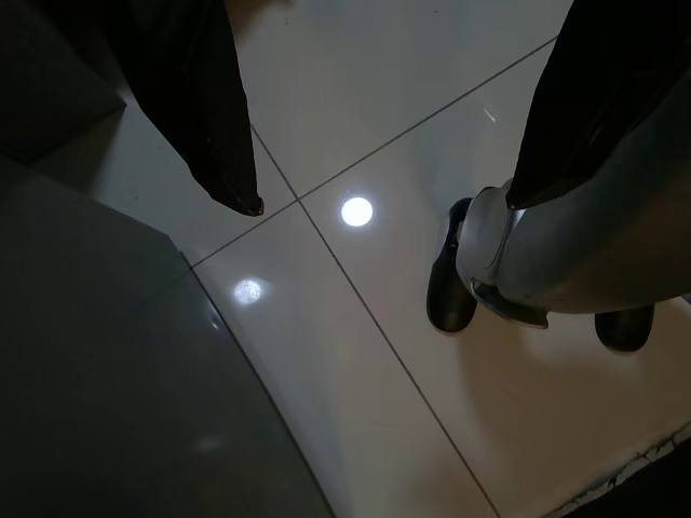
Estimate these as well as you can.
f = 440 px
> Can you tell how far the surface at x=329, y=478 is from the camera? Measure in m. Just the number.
0.642
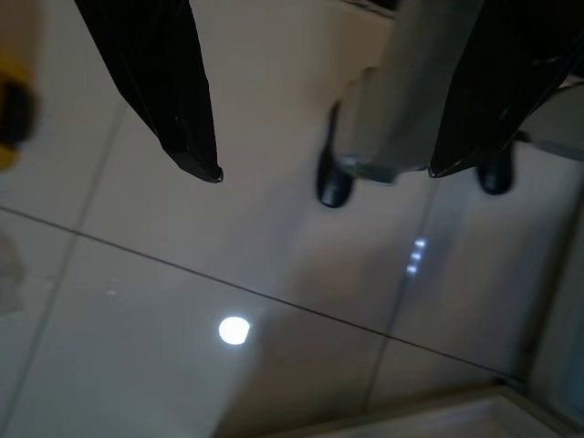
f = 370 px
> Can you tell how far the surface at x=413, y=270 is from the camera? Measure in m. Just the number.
0.622
